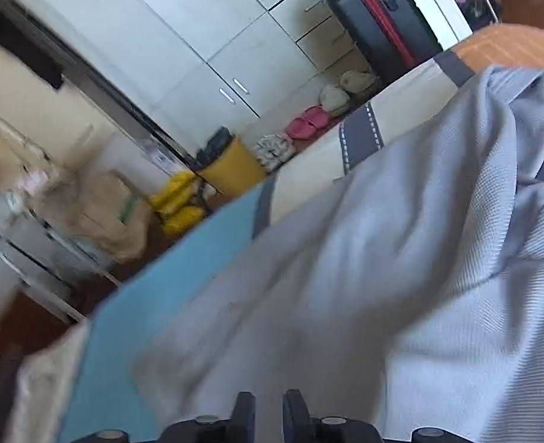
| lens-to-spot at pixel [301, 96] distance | 2.06m |
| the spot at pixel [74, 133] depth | 2.01m |
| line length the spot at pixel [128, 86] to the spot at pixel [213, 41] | 0.42m |
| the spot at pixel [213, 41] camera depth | 1.87m |
